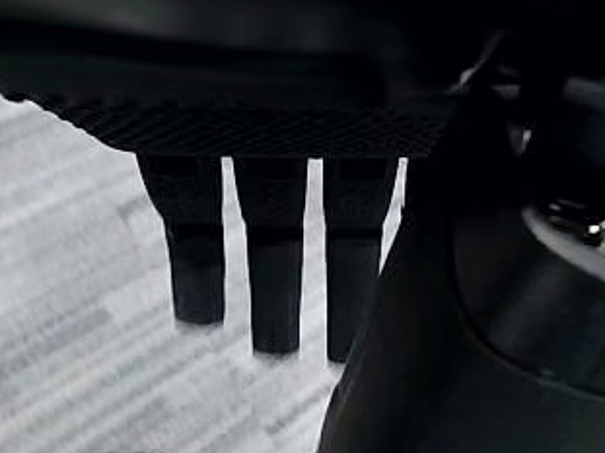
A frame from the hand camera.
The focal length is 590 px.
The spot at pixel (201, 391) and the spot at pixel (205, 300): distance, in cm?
44.5 centimetres
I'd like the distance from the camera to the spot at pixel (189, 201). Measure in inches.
5.5 inches
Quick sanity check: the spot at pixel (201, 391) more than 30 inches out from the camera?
nope
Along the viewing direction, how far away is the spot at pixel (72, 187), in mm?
618 millimetres
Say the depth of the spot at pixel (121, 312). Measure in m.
0.594 metres
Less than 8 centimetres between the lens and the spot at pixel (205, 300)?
nope
